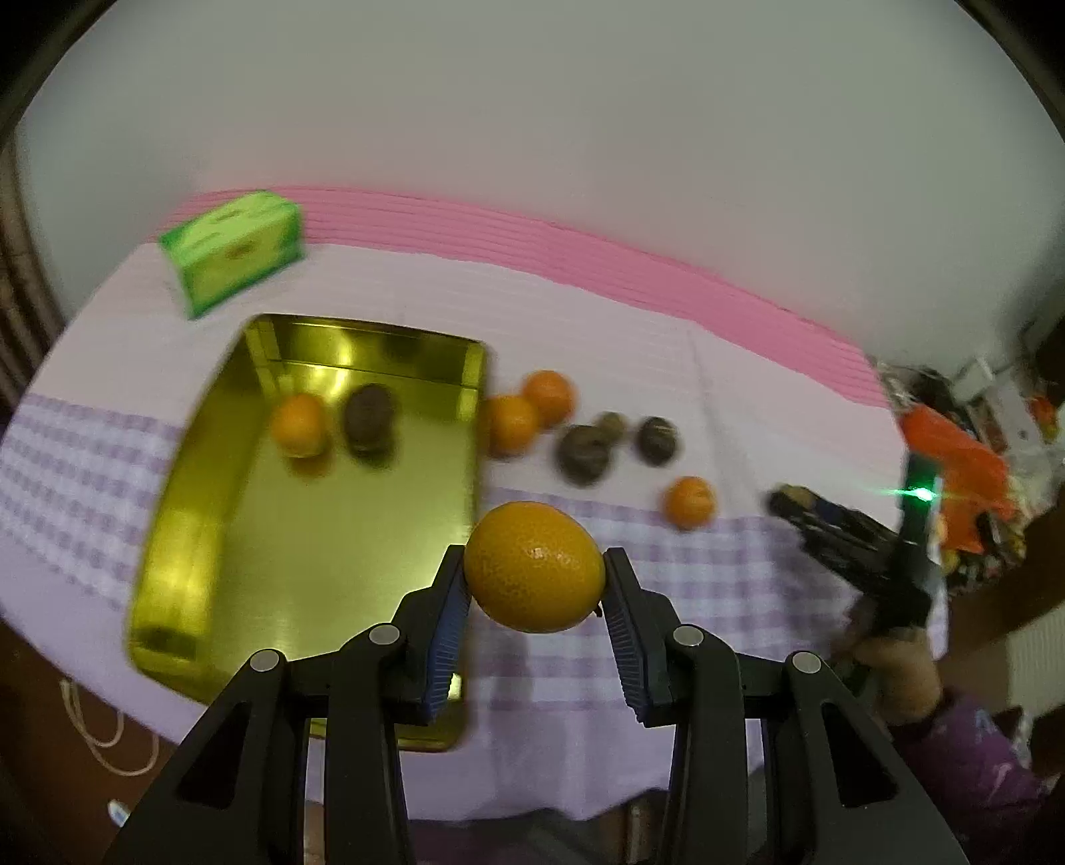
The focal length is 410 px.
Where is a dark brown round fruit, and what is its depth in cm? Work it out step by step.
Pixel: (582, 454)
Endpoints: (563, 474), (603, 434)
Span in the image = sqrt((603 - 563)**2 + (474 - 434)**2) = 57 px
True span ~ 3.8 cm
Depth = focal length * true span / span in the image = 410 * 3.8 / 57 = 27.3 cm
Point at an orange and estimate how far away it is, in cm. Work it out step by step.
Pixel: (534, 565)
Endpoints: (464, 567), (604, 567)
Span in the image = 604 - 464 = 140 px
True span ~ 3.6 cm
Depth = focal length * true span / span in the image = 410 * 3.6 / 140 = 10.5 cm
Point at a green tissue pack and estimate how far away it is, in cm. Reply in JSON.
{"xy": [227, 247], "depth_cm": 24.3}
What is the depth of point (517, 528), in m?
0.10
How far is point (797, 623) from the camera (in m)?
0.26
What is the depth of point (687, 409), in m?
0.35
